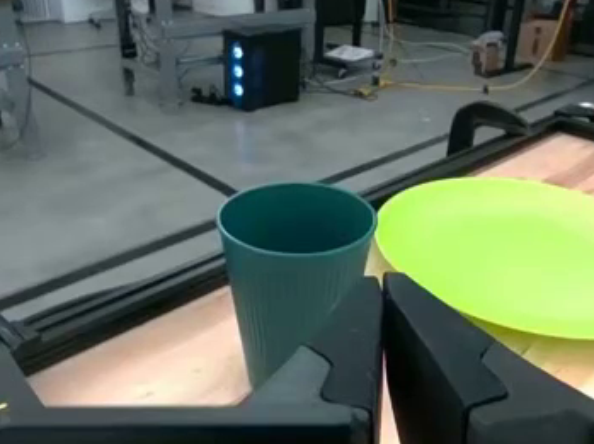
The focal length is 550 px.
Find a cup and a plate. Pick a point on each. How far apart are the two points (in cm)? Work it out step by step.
Cup: pixel (295, 225), depth ≈ 31.4 cm
Plate: pixel (533, 256), depth ≈ 46.2 cm
Offset in the image plane ≈ 19.3 cm
Depth offset = 46.2 - 31.4 = 14.8 cm
Total distance = sqrt(offset in the image plane^2 + depth offset^2) = sqrt(19.3^2 + 14.8^2) = 24.3 cm
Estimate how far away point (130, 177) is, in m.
2.56
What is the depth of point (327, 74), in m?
4.17
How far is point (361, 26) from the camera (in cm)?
461.5
